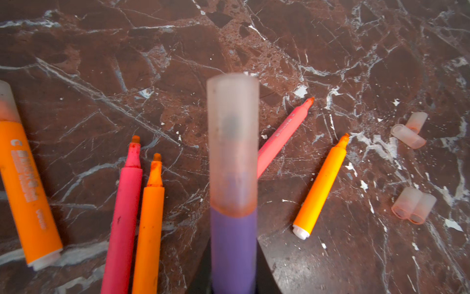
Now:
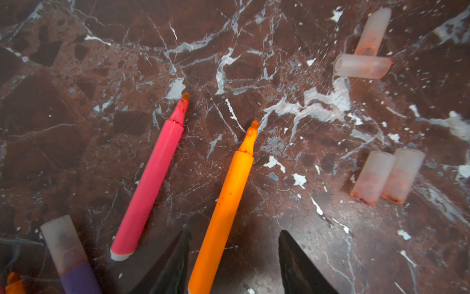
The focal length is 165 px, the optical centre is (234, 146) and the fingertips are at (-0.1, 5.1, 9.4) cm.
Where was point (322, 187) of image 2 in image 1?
[375, 196]
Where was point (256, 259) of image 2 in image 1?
[331, 224]
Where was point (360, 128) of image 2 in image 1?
[400, 171]
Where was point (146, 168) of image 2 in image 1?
[279, 130]
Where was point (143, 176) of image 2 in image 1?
[275, 134]
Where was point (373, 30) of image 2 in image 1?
[418, 121]
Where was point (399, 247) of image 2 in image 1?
[412, 253]
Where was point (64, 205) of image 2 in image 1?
[205, 125]
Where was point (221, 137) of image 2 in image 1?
[323, 135]
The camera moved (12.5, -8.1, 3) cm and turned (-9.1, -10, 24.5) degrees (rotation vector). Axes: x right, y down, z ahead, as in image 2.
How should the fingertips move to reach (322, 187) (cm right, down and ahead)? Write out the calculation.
Match in image 1: (375, 196)
Lens distortion: small
Corrected for the turn = (375, 196) rotated by (9.1, 10, -24.5) degrees = (437, 95)
Shift in x = 437 − 322 = 115 px
Pixels from centre = 437 − 234 = 203 px
Depth = (focal length × move right − pixels from centre × move ahead) / shift = (165 × 12.5 − 203 × 3) / 115 = (2062.5 − 609) / 115 = 1453.5 / 115 = 12.6 cm
Right of the camera ≈ 6.7 cm
Down from the camera ≈ 2.9 cm
From the fingertips = (right, down, depth) − fingertips = (6.7, 2.9, 12.6) − (-0.1, 5.1, 9.4) = (6.8, -2.2, 3.2) cm
If I closed now, would that point be between the fingertips? no
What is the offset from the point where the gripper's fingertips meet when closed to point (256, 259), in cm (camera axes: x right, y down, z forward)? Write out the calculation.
Match in image 1: (331, 224)
Lens distortion: small
Corrected for the turn = (331, 224) rotated by (9.1, 10, -24.5) degrees = (390, 146)
Shift in x = 390 − 256 = 134 px
Pixels from centre = 390 − 234 = 156 px
Depth = (focal length × move right − pixels from centre × move ahead) / shift = (165 × 12.5 − 156 × 3) / 134 = (2062.5 − 468) / 134 = 1594.5 / 134 = 11.9 cm
Right of the camera ≈ 1.6 cm
Down from the camera ≈ 7.6 cm
From the fingertips = (right, down, depth) − fingertips = (1.6, 7.6, 11.9) − (-0.1, 5.1, 9.4) = (1.7, 2.5, 2.5) cm
If I closed now, would that point be between the fingertips? no
